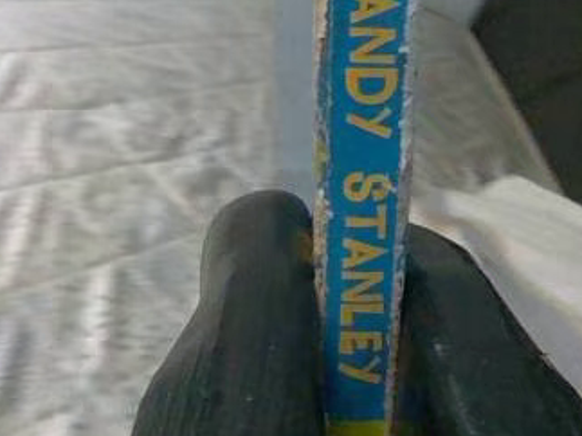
More than 100 mm between the camera and the spot at pixel (x=146, y=409)? nope
Depth-wise, which is further back, the spot at pixel (x=2, y=400) or the spot at pixel (x=545, y=393)? spot at pixel (x=2, y=400)
Can you estimate how far the spot at pixel (x=545, y=393) is from the spot at pixel (x=528, y=375), in millimeters? Leave out the unit. 2
what is distance of the spot at pixel (x=20, y=388) to the camera
In millimeters, please. Leave out the unit. 464
Where along the depth axis is the spot at pixel (x=528, y=375), counting from the camera, in millimeters? Leave out the unit. 64
What's nearer the camera in this picture, the spot at pixel (x=143, y=62) or the spot at pixel (x=368, y=130)? spot at pixel (x=368, y=130)
